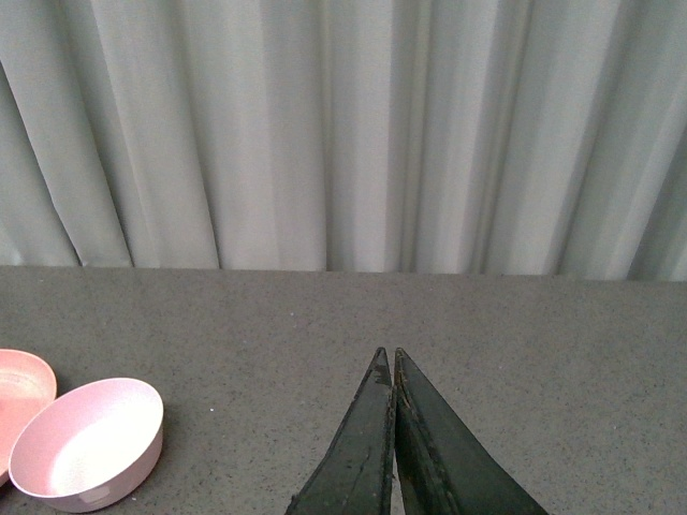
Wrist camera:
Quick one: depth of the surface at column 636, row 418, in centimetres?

43.8 centimetres

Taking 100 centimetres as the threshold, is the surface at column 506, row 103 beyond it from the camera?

nope

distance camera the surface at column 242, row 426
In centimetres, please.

43.3 centimetres

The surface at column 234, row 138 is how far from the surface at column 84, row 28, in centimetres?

21.8 centimetres

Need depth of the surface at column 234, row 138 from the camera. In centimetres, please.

59.1 centimetres

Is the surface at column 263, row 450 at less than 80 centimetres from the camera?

yep

